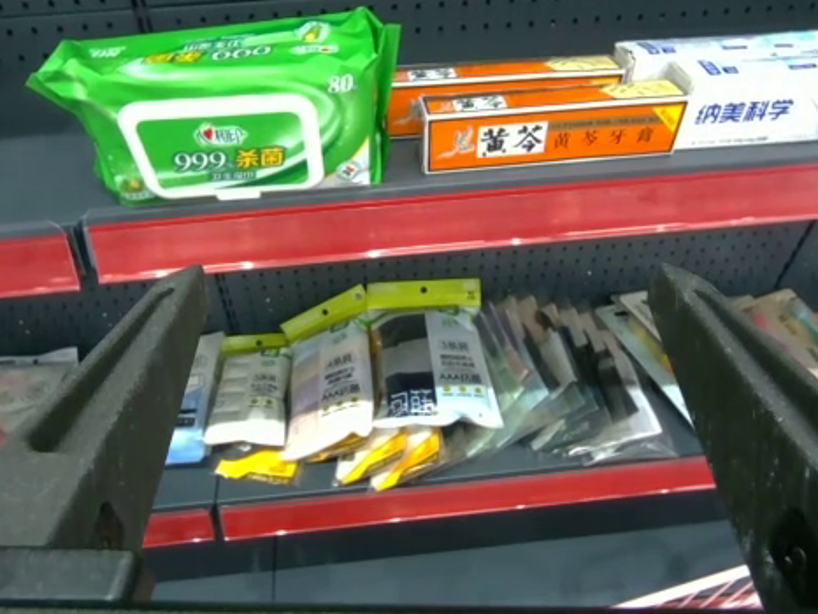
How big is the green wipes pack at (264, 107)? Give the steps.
Real size ≈ 18.6 cm
Endpoints: (86, 127), (388, 94)
Size in the image = √((388 − 86)² + (127 − 94)²) = 304 px
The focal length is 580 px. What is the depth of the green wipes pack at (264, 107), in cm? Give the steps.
Depth = focal length × real size ÷ size in the image = 580 × 18.6 ÷ 304 = 35.5 cm
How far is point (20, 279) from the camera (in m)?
0.407
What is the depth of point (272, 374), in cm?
77.7
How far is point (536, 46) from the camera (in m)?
0.617
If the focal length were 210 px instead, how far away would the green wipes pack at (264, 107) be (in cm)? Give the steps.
Depth = focal length × real size ÷ size in the image = 210 × 18.6 ÷ 304 = 12.8 cm
